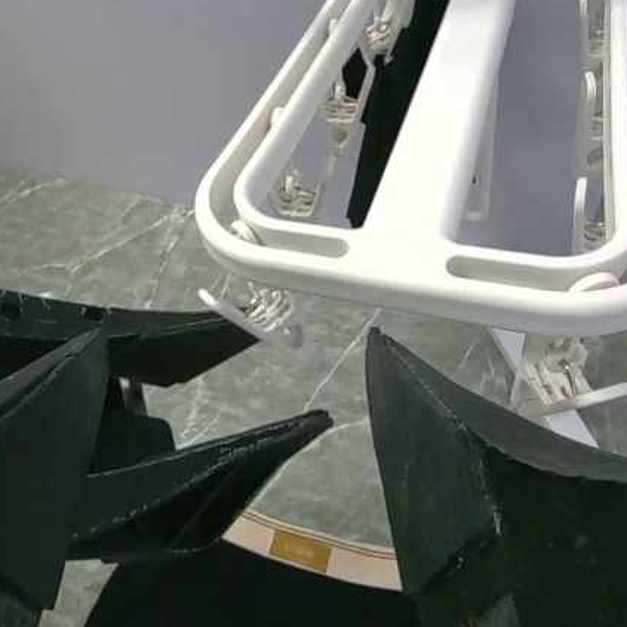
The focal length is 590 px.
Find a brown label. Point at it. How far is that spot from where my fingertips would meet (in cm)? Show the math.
Where the fingertips would meet: at (233, 345), depth ≈ 14.9 cm
Brown label: at (304, 550), depth ≈ 55.3 cm
Ahead = object depth - fingertip depth = 55.3 - 14.9 = 40.4 cm
Right of the fingertips ≈ 5.3 cm
Down from the fingertips ≈ 24.7 cm
Distance = √(ahead² + right² + down²) = √(40.4² + 5.3² + 24.7²) = 47.6 cm
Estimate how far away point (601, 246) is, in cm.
15.0
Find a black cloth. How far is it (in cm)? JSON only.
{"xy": [224, 587], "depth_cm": 54.8}
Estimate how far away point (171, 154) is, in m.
0.811
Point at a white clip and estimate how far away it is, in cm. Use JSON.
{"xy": [274, 316], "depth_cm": 20.6}
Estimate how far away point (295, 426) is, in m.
0.219
